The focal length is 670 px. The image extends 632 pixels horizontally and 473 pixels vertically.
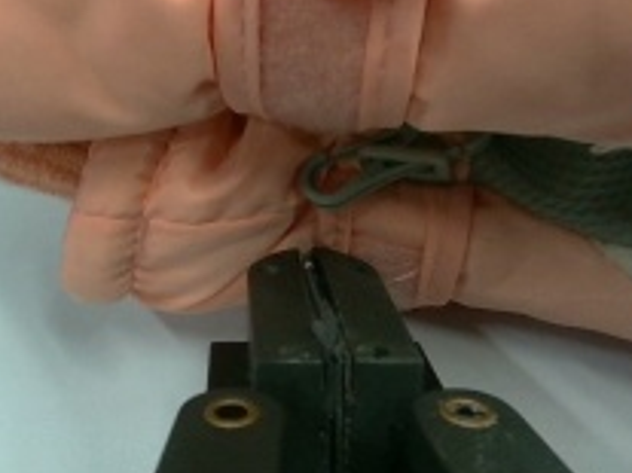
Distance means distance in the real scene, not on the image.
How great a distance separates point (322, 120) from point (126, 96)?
0.029 metres

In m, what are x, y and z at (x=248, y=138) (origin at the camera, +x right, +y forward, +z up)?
(-0.012, 0.114, 0.017)

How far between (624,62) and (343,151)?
0.129ft

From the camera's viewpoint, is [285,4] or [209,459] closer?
[209,459]

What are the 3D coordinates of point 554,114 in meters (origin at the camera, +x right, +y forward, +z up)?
(0.034, 0.099, 0.017)

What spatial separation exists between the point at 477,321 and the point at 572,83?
5.2 cm

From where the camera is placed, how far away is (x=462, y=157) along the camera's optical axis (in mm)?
124

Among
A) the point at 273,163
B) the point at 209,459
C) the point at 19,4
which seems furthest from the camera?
the point at 273,163

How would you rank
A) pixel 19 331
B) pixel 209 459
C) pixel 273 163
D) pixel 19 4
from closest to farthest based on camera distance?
pixel 209 459 → pixel 19 4 → pixel 273 163 → pixel 19 331

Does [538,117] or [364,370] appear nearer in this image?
[364,370]

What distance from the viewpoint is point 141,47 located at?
0.092m

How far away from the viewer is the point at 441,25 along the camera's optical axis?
0.092 meters

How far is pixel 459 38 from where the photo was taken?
9.2cm

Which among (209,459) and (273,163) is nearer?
(209,459)

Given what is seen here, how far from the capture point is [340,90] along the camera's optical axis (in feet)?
0.317

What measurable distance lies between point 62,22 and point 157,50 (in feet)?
0.045

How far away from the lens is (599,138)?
104mm

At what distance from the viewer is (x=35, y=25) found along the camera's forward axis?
90 millimetres

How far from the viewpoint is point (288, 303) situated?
0.289 ft

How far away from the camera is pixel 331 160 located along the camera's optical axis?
0.336 ft

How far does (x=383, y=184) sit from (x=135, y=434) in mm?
65

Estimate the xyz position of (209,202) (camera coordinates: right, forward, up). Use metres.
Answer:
(-0.016, 0.096, 0.005)

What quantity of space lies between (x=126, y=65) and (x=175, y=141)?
0.020m
